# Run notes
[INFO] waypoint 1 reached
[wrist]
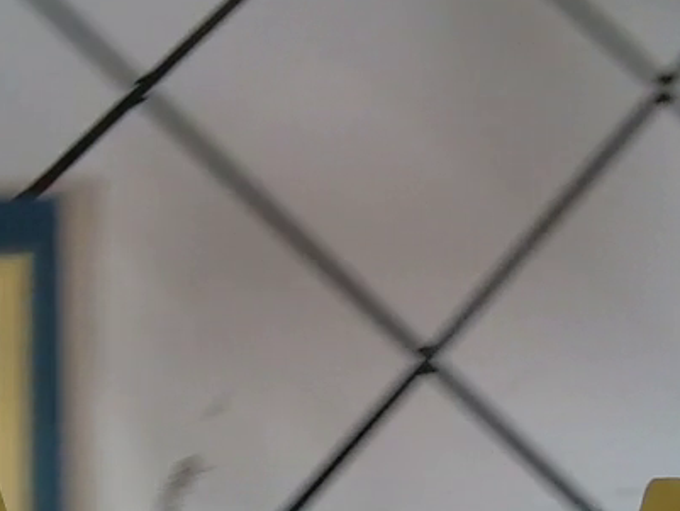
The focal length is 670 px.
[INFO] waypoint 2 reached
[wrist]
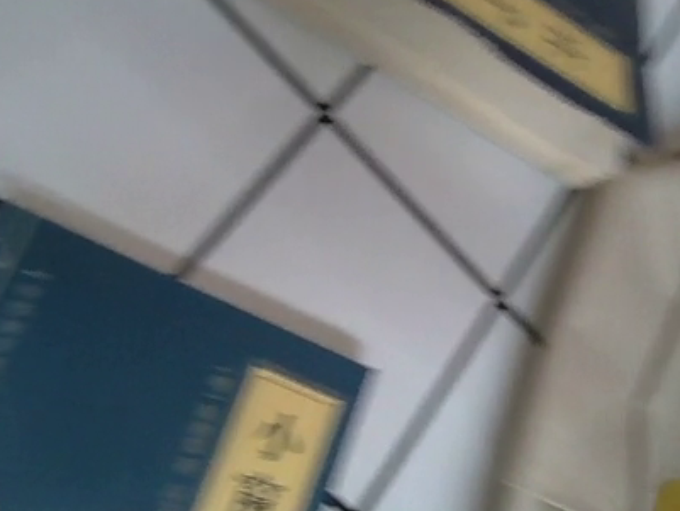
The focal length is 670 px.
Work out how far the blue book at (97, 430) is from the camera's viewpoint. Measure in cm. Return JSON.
{"result_cm": 18.2}
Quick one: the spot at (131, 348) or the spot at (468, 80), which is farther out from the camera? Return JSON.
{"result": "spot at (468, 80)"}
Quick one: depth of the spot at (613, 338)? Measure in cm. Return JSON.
{"result_cm": 25.9}
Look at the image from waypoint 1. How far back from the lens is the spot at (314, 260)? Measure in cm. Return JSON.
{"result_cm": 16.9}
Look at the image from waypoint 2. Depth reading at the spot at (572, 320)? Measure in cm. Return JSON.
{"result_cm": 25.5}
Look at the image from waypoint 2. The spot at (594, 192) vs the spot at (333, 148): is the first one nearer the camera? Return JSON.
{"result": false}
